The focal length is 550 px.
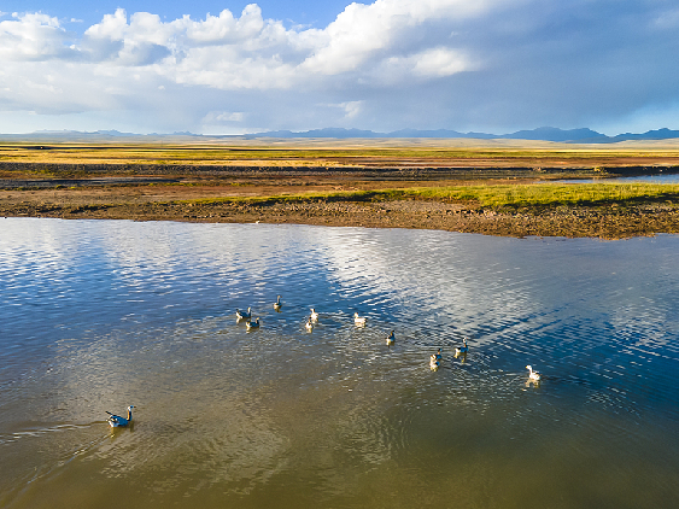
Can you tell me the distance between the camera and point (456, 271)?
28270 mm

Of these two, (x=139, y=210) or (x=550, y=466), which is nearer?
(x=550, y=466)

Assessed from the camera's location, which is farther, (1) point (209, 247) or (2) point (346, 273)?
(1) point (209, 247)

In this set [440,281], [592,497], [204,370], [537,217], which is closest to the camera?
[592,497]

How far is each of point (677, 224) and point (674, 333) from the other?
26395 mm

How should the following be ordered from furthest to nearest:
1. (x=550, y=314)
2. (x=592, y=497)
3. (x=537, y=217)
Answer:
(x=537, y=217) → (x=550, y=314) → (x=592, y=497)

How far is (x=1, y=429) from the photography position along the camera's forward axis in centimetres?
1280

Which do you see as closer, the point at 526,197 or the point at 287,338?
the point at 287,338

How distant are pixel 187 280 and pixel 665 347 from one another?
777 inches

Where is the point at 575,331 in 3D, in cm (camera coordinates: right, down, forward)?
(835, 271, 1979)

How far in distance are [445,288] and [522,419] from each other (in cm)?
1168

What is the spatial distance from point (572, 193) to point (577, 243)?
20.5 m

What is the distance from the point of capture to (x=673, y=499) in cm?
1089

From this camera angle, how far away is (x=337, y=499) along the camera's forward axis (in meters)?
10.8

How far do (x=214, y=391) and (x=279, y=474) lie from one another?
419 cm

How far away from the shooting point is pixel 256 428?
1315 centimetres

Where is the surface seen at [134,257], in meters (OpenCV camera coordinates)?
(-11.70, 0.17, 31.31)

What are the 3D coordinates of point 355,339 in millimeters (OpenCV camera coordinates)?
(525, 2886, 18814)

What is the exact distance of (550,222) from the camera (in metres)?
42.4

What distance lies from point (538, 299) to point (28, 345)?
19425 mm

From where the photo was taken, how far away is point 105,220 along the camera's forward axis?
45715 mm

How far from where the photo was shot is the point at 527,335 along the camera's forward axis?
19.3m

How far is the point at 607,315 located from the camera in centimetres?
2151
